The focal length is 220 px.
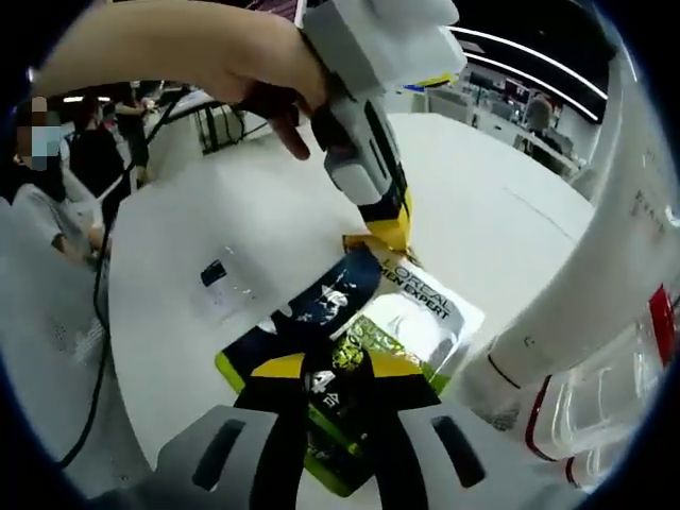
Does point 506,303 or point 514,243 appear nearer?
point 506,303

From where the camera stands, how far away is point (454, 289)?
6.62 inches

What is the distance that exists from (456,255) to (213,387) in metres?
0.227

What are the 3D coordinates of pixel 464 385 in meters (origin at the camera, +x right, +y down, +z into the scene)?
(0.083, 0.084, 0.111)

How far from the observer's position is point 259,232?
20.9cm

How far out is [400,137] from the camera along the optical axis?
44.3cm

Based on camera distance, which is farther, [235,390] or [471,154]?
[471,154]

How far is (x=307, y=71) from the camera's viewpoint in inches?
3.21

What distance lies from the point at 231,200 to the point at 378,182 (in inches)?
7.88

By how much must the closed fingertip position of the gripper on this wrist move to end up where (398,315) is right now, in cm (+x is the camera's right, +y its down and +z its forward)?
(3.2, -1.5, 2.0)

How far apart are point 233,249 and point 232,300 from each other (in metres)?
0.056

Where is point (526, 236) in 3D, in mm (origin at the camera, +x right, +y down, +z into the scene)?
(259, -27, 225)

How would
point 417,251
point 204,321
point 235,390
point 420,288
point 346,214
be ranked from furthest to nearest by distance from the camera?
point 346,214
point 417,251
point 420,288
point 204,321
point 235,390

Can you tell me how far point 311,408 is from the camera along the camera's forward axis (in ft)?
0.342

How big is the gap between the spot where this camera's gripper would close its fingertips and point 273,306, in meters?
0.065

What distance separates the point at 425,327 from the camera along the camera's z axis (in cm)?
14.0

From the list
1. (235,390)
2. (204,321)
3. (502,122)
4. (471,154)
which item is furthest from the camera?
(502,122)

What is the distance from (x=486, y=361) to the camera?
0.101 m

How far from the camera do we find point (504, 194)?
0.985 feet

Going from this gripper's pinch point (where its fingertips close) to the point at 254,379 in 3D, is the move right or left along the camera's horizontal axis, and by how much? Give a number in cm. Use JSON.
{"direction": "left", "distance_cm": 4.7}

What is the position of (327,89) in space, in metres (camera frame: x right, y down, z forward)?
(-0.004, -0.082, 0.089)

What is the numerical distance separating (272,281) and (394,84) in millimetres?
155

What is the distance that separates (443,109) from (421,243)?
1.895 metres

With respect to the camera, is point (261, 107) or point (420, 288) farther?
point (420, 288)

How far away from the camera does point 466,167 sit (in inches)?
14.18

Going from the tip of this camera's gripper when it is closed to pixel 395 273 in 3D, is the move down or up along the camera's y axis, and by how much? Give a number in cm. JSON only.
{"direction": "up", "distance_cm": 4.2}

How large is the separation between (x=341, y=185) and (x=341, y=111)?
43mm
